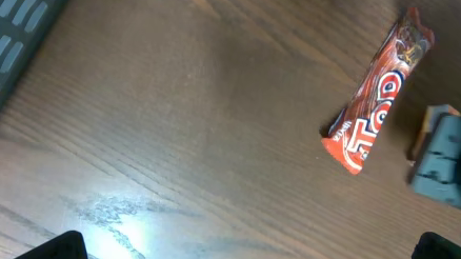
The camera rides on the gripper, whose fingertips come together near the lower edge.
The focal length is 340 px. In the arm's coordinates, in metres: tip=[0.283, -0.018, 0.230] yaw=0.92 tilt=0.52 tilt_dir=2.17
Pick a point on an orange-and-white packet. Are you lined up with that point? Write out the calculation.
Orange-and-white packet: at (353, 134)
Where the gripper would land: (203, 172)
Offset right in the image ≈ 0.141 m
Offset up in the image ≈ 0.039 m
Image right, in the arm's axes = (cos(yaw), sin(yaw)) = (cos(0.92), sin(0.92)) = (0.606, 0.796)
Image up, in the arm's axes = (-sin(yaw), cos(yaw)) = (-0.796, 0.606)
Move = offset right · image right + offset up · image up = 0.141 · (0.606, 0.796) + 0.039 · (-0.796, 0.606) = (0.054, 0.136) m
Goal = tip + move = (0.283, -0.018) + (0.054, 0.136) = (0.337, 0.118) m
Length of the move = √(0.054² + 0.136²) = 0.146 m
Lined up (within 0.02 m)? 0.146 ≥ 0.02, so no
